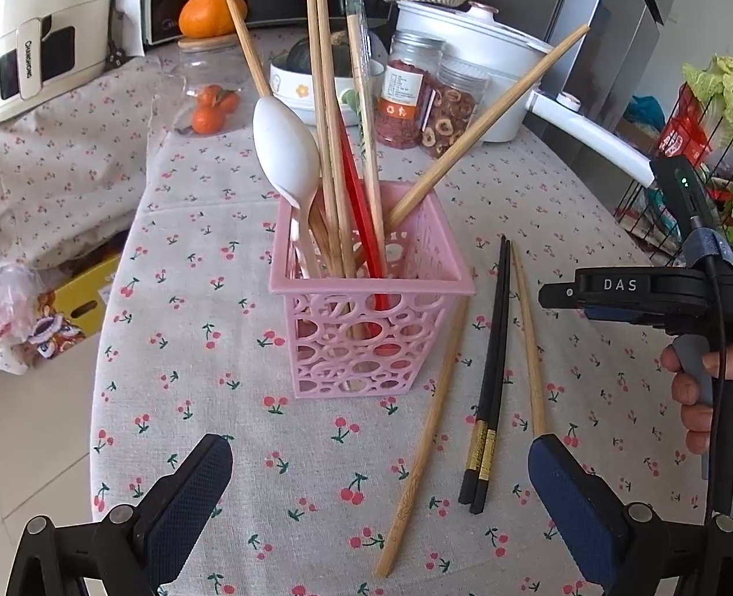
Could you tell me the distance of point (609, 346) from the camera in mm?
257

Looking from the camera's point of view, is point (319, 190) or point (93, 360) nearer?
point (319, 190)

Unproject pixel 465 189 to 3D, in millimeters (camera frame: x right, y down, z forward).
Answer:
(108, -122, 371)

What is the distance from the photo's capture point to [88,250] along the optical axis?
45.7cm

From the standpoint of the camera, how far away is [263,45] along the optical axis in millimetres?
483

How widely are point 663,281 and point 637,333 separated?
19.6 cm

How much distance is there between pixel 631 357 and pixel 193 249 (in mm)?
388

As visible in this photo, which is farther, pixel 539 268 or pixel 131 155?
pixel 131 155

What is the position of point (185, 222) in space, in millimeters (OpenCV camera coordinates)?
(-156, -68, 275)

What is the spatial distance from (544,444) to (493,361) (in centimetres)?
13.9

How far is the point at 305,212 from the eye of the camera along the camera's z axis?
158 mm

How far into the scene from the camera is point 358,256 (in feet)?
0.585

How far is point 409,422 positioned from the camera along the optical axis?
0.197 meters

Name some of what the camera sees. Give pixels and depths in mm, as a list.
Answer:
- cherry-printed cloth-covered counter (289,500): 158 mm

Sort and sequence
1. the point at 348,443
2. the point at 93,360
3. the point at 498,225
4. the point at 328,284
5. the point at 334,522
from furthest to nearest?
the point at 93,360 → the point at 498,225 → the point at 348,443 → the point at 334,522 → the point at 328,284

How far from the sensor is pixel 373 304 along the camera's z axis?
5.54 inches

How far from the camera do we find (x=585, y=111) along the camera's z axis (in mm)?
718

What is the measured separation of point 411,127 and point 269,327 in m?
0.301
